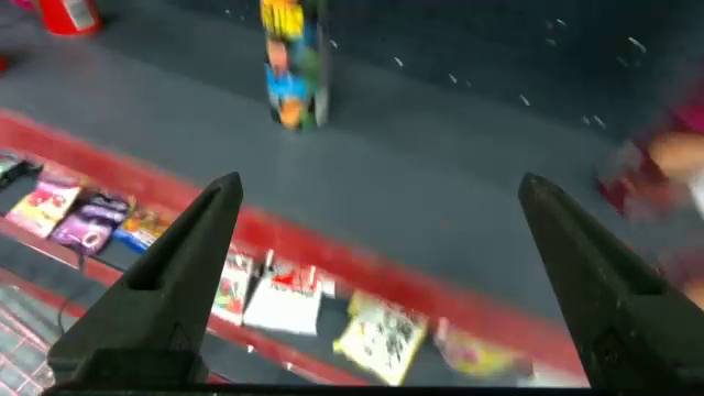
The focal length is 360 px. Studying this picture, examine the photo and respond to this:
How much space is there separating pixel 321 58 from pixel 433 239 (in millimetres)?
197

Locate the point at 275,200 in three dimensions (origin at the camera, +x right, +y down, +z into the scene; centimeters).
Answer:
(-7.3, -0.1, 33.8)

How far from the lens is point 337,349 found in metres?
0.661

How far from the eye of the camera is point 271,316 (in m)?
0.683

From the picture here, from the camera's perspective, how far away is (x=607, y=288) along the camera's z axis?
0.081 meters

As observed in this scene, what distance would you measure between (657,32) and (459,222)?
29.6 cm

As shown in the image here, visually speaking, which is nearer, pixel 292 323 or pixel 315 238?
pixel 315 238

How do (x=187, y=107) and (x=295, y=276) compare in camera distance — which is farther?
(x=295, y=276)

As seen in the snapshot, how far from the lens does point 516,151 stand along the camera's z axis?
41.9cm

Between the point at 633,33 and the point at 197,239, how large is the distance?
0.489 metres

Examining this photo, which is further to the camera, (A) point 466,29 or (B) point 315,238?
(A) point 466,29

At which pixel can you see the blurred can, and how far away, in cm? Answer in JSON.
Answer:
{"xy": [294, 66], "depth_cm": 32.7}

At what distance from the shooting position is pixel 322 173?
1.205 feet

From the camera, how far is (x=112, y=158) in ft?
1.171

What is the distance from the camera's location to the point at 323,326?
0.690 metres

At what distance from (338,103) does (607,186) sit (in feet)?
0.997

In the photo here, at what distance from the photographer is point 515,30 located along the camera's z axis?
1.400 feet

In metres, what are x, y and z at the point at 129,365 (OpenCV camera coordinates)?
(-0.039, 0.028, 0.063)

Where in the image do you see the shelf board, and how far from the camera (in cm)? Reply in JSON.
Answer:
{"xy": [441, 188], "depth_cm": 37.1}
